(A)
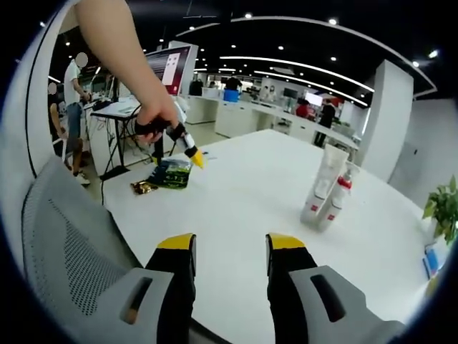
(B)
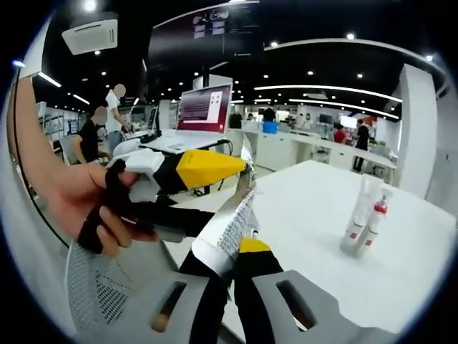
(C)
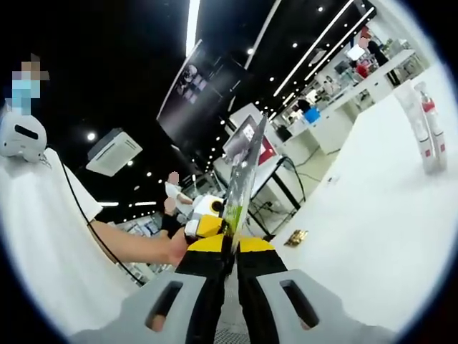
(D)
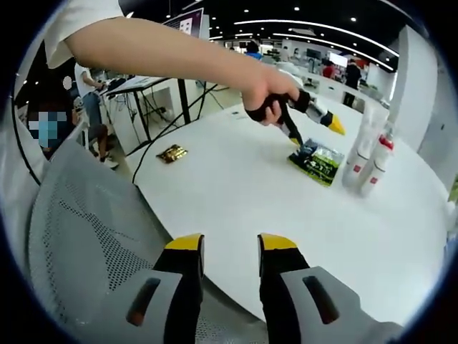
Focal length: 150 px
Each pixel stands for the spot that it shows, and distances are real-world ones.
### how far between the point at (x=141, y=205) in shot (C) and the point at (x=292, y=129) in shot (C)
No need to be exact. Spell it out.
Five thousand seven hundred sixty-nine millimetres.

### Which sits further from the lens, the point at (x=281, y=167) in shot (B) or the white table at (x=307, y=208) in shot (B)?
The point at (x=281, y=167) in shot (B).

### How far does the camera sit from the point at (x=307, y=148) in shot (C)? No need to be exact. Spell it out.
Three thousand five hundred sixty-one millimetres.

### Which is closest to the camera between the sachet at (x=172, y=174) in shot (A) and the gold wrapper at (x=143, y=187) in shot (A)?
The gold wrapper.

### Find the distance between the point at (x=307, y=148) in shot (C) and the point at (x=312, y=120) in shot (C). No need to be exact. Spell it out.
One thousand seventy-three millimetres.

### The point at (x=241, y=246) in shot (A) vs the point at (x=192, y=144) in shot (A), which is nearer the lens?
The point at (x=241, y=246) in shot (A).

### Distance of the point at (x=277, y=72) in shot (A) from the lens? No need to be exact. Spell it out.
Four thousand seven hundred forty-one millimetres.

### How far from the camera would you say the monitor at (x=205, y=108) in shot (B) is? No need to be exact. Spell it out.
Six hundred fifty-two millimetres.

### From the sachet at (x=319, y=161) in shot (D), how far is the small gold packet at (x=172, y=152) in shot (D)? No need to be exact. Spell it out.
Three hundred fifty-four millimetres.

